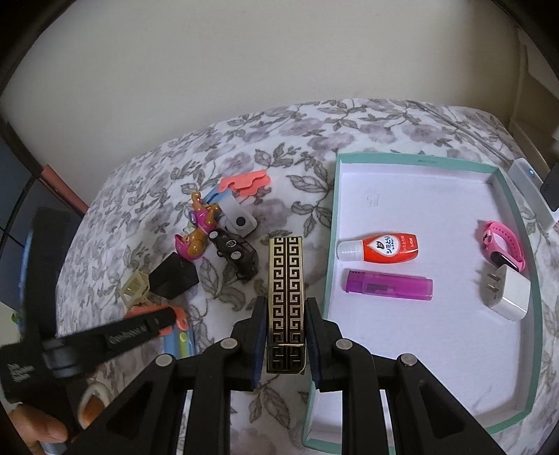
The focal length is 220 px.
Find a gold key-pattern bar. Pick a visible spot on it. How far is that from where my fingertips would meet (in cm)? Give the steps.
Where the fingertips would meet: pixel (285, 305), depth ≈ 12.9 cm
Gold key-pattern bar: pixel (286, 285), depth ≈ 11.7 cm
Forward = object depth - fingertip depth = 11.7 - 12.9 = -1.2 cm
Right of the fingertips ≈ 0.1 cm
Down from the fingertips ≈ -1.5 cm
Straight-line distance = √(forward² + right² + down²) = √((-1.2)² + 0.1² + (-1.5)²) = 1.9 cm
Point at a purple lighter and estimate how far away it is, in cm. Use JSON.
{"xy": [416, 288], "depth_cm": 15.6}
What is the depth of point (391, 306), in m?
0.165
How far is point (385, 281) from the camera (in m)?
0.168
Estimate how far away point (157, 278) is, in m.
0.214
